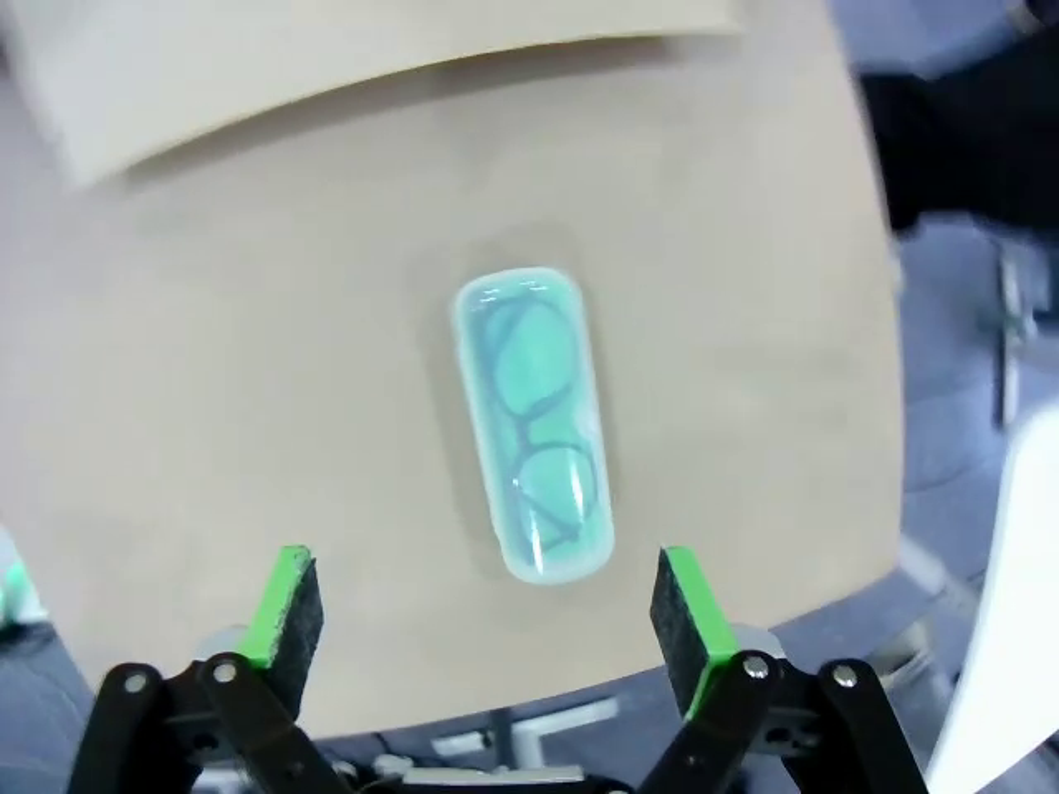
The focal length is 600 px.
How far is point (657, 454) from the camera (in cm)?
32.6
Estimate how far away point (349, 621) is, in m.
0.33
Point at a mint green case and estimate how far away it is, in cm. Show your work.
Position in the image: (520, 326)
Opposite edges: (511, 270), (559, 582)
Apparent span = sqrt((559 - 511)^2 + (582 - 270)^2) = 316 px
Real span ≈ 16.0 cm
Depth = focal length * real span / apparent span = 600 * 16.0 / 316 = 30.4 cm
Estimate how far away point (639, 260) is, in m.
0.30
